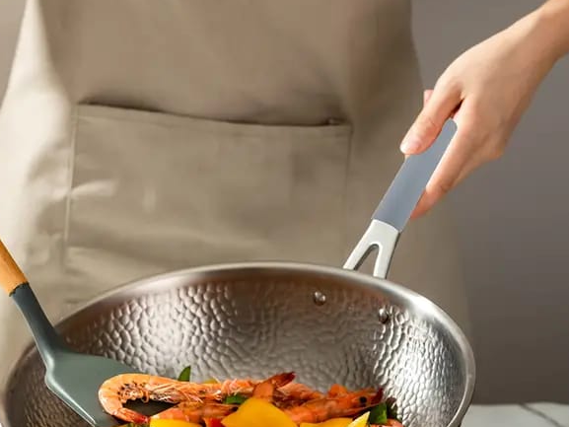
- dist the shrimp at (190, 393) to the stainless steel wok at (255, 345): 0.11 metres
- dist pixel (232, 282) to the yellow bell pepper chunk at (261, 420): 0.15 metres
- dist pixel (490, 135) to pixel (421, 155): 0.10 metres
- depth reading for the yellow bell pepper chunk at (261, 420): 1.17 metres
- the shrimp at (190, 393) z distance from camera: 1.22 metres
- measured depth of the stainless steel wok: 1.30 metres
